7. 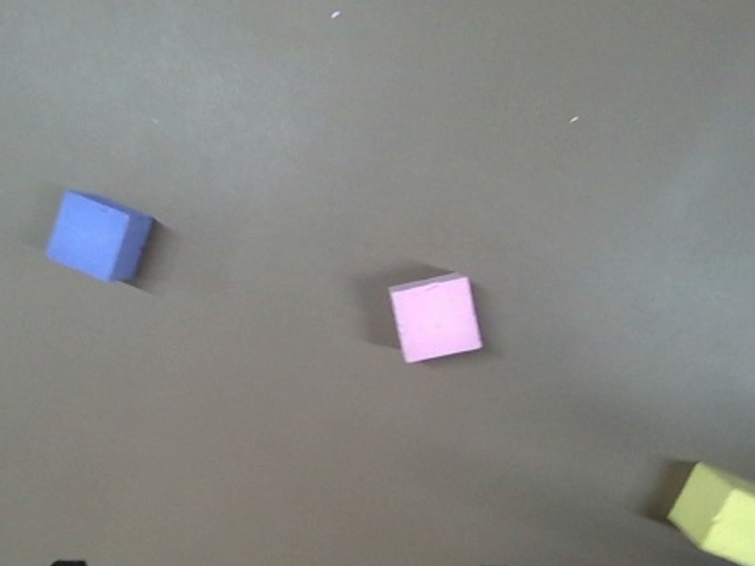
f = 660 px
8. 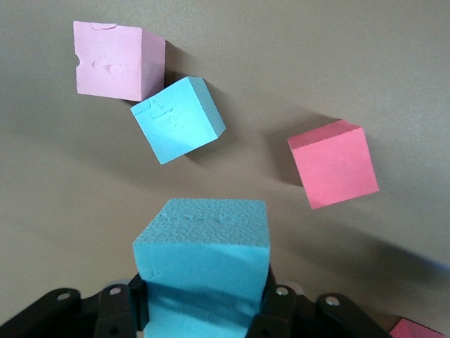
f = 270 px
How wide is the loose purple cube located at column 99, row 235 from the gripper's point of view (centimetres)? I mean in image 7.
about 7.6 centimetres
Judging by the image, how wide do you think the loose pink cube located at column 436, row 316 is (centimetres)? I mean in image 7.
about 6.5 centimetres
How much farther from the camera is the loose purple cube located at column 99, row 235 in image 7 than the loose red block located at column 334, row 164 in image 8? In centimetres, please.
32.6 centimetres
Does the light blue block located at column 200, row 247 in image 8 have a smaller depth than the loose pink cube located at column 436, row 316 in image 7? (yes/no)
yes
